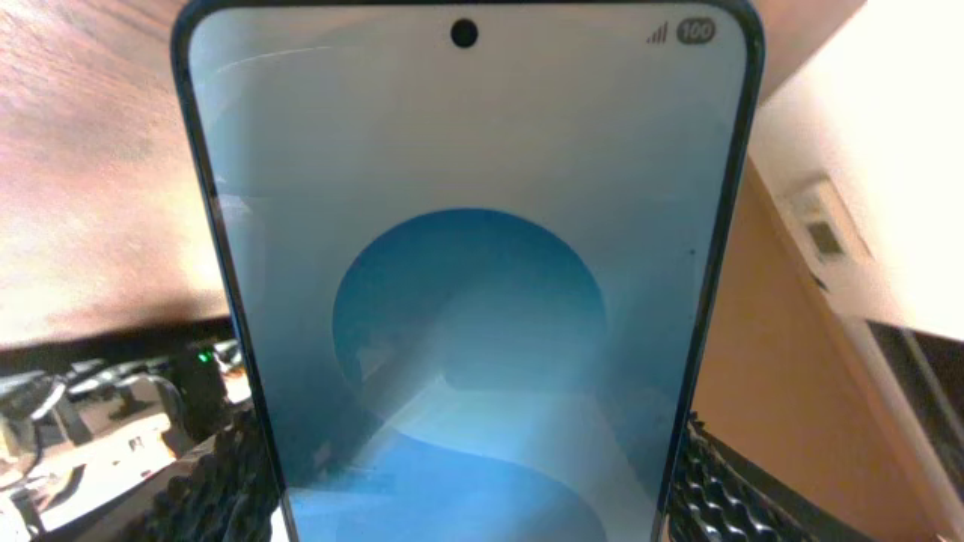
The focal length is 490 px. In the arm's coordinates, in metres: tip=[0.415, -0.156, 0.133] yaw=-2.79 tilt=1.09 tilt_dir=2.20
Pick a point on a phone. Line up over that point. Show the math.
Phone: at (470, 157)
Going straight down, the gripper lands at: (478, 445)
Error right in the picture ≈ 0.020 m
Error up in the picture ≈ 0.031 m
Picture right, in the arm's axes = (cos(yaw), sin(yaw)) = (cos(-2.79), sin(-2.79)) = (-0.939, -0.344)
Picture up, in the arm's axes = (-sin(yaw), cos(yaw)) = (0.344, -0.939)
Move = error right · picture right + error up · picture up = 0.020 · (-0.939, -0.344) + 0.031 · (0.344, -0.939) = (-0.008, -0.036) m
Goal = tip + move = (0.415, -0.156) + (-0.008, -0.036) = (0.407, -0.192) m
Distance to move = √((-0.008)² + (-0.036)²) = 0.037 m
Lined up before moving (within 0.02 m)? 0.037 ≥ 0.02, so no
